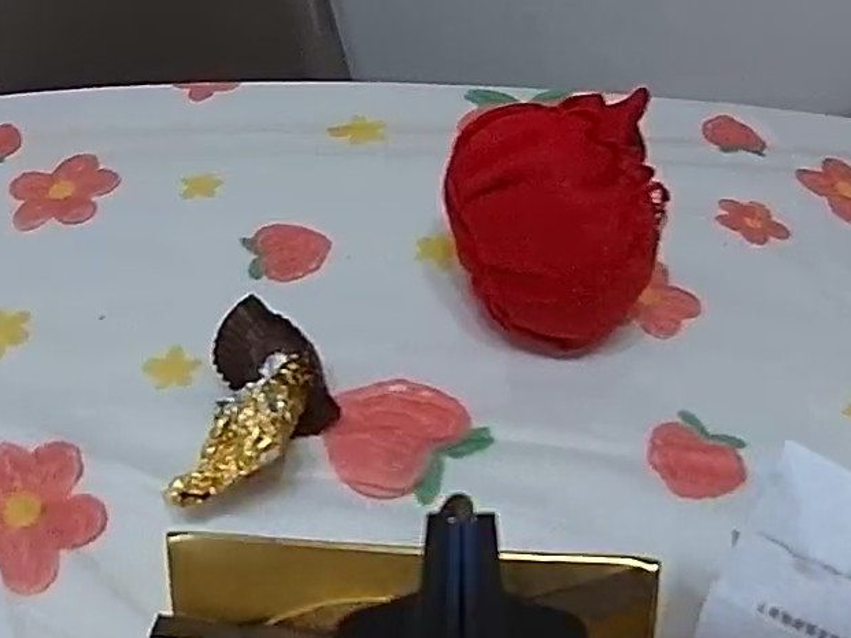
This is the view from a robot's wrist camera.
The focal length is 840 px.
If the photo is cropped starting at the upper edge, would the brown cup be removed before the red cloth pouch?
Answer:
no
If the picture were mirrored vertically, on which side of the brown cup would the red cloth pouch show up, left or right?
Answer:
right
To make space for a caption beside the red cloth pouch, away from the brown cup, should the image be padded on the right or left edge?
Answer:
right
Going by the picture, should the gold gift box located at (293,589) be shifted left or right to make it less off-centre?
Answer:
right
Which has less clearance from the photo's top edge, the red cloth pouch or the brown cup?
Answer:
the red cloth pouch
